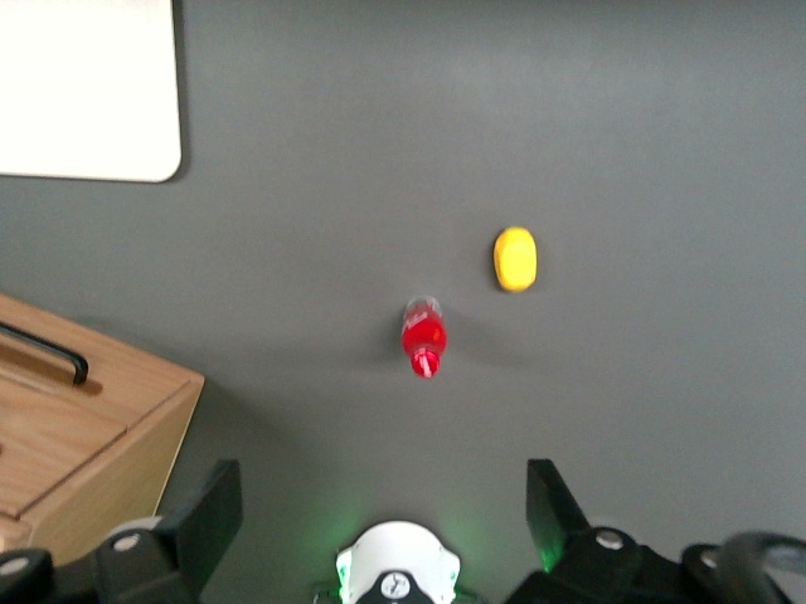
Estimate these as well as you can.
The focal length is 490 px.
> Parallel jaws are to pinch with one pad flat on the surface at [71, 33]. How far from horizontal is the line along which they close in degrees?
90
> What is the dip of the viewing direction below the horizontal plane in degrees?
76
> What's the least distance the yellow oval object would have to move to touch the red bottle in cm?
8
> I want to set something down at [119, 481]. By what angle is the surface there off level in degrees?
89
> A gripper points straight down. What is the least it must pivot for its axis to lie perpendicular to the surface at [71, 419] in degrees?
89
